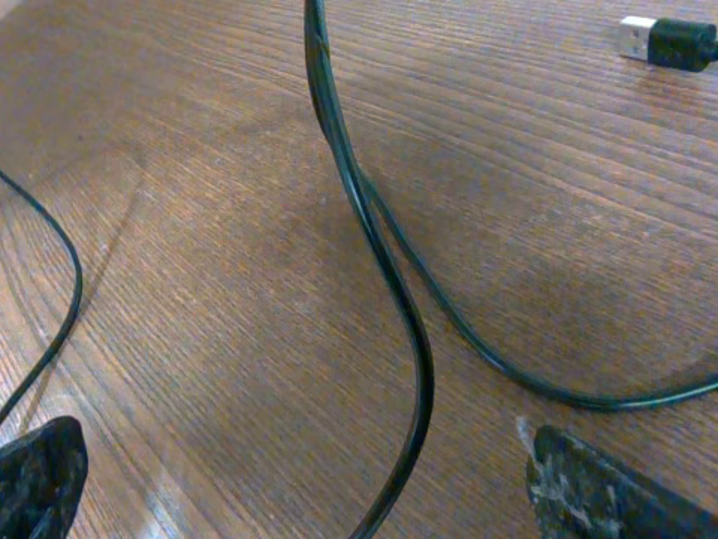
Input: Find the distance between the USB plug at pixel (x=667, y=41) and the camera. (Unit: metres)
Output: It's roughly 0.171 m from the lens.
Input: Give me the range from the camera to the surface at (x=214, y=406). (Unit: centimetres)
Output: Its depth is about 16.1 cm.
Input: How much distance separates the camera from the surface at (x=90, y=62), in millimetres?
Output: I'd say 339 mm.
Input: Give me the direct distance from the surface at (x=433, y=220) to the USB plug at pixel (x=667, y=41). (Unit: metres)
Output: About 0.097 m apart.
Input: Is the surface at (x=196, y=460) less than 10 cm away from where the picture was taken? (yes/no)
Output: No.
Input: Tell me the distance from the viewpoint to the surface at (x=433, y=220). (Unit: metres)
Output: 0.174 m from the camera.
